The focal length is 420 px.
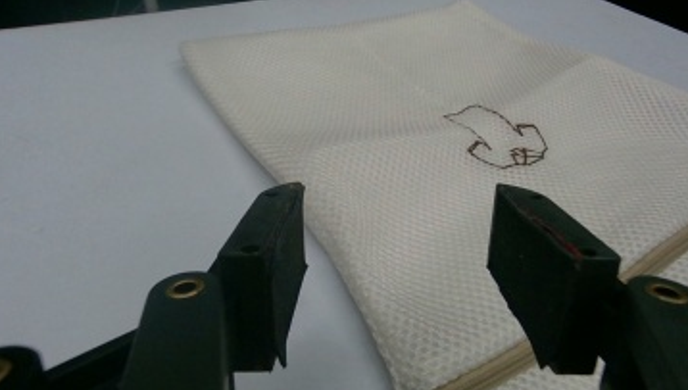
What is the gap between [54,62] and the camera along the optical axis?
11.90 inches

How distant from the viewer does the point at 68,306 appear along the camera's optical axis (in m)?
0.172

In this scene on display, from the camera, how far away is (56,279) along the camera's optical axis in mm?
180

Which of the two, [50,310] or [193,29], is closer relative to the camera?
[50,310]

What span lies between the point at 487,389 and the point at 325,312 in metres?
0.070

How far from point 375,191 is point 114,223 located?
132 mm

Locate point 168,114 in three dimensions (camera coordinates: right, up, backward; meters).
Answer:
(-0.112, 0.051, -0.268)

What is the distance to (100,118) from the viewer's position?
261mm

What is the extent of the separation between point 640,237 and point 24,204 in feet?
1.025

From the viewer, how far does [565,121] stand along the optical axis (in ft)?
0.949

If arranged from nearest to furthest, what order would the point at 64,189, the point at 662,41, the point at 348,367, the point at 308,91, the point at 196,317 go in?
the point at 196,317 < the point at 348,367 < the point at 64,189 < the point at 308,91 < the point at 662,41

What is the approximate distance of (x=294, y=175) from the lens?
23.2cm

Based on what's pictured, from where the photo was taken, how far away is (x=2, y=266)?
18.3 centimetres

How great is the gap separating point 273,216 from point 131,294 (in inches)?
4.89

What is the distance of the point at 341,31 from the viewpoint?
35.6 centimetres

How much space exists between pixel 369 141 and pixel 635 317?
8.03 inches

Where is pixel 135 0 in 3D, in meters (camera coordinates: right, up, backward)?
(-0.689, 0.642, -1.390)

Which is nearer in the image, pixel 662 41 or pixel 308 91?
pixel 308 91

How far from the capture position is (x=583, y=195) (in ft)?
0.767

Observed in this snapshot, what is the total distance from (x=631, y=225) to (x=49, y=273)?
283 mm

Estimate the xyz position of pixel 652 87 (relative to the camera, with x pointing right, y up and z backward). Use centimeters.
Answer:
(24.2, 8.4, -31.6)

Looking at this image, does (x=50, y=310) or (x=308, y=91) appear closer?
(x=50, y=310)

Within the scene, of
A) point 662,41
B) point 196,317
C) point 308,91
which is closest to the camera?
point 196,317
